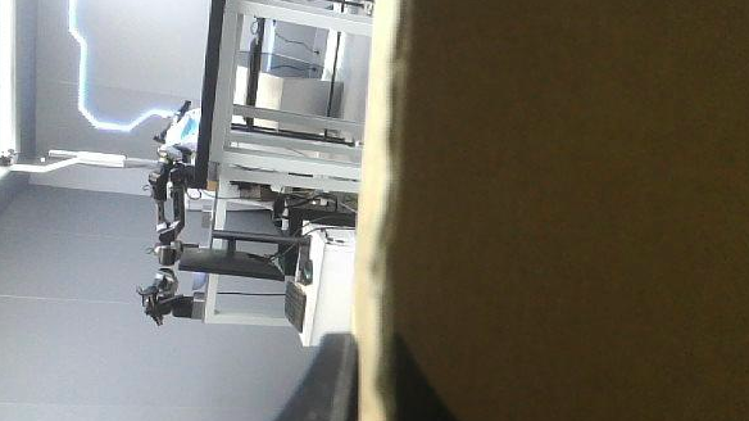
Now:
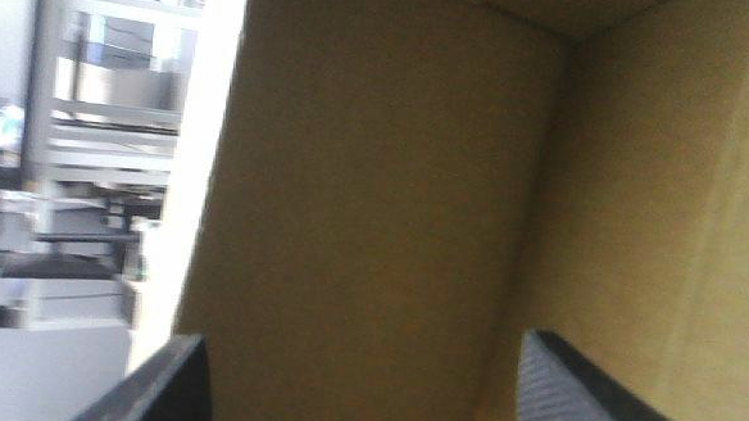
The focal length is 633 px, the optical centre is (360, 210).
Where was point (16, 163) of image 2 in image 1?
[198, 162]
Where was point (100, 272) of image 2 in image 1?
[269, 272]
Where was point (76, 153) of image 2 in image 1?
[250, 155]
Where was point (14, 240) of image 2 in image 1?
[198, 236]
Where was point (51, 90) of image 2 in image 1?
[230, 95]
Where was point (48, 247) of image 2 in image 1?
[225, 244]
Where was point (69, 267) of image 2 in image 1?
[243, 265]
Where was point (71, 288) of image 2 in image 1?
[244, 284]
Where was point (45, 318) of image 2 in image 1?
[221, 312]
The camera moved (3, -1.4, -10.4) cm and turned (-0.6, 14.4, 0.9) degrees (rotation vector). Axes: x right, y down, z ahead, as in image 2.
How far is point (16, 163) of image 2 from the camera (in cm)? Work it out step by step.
In image 1: (198, 162)
Lens distortion: small
Corrected for the turn = (198, 162) rotated by (0.6, -14.4, -0.9) degrees = (11, 154)
Parallax in y = 154 - 163 = -9 px, too small to triangulate
Estimated depth ≈ 241.7 cm
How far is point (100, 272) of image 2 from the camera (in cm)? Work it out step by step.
In image 1: (269, 272)
Lens distortion: small
Corrected for the turn = (269, 272) rotated by (0.6, -14.4, -0.9) degrees = (98, 272)
Parallax in x = 98 - 100 = -2 px, too small to triangulate
Estimated depth ≈ 256.2 cm
